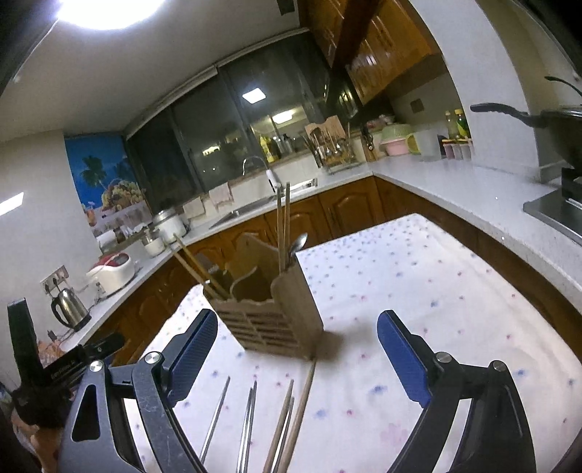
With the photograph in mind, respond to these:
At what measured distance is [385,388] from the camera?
0.21 m

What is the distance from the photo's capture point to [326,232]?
54.04 inches

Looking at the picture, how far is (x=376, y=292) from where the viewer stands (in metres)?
0.37

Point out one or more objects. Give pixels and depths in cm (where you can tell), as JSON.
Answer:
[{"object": "kettle", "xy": [69, 309]}, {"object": "spoon", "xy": [299, 241], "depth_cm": 27.7}]

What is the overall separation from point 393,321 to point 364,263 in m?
0.39

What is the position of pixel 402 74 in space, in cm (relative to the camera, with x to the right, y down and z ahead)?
(51.3, -84.5, 74.2)

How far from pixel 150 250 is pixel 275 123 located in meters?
1.49

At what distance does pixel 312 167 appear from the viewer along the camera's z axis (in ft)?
5.56

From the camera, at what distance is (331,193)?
1.27m

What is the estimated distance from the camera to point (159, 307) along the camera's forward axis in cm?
115.2

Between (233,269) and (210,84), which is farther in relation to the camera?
(210,84)

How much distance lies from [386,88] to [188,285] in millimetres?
1858

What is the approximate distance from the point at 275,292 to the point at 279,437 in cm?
17.9

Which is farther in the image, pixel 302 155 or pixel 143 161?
pixel 143 161

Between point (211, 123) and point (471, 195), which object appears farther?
point (211, 123)

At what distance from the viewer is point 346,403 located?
210mm

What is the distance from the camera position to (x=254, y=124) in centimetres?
176.8

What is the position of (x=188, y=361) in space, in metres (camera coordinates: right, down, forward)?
(-0.044, 0.046, 0.077)
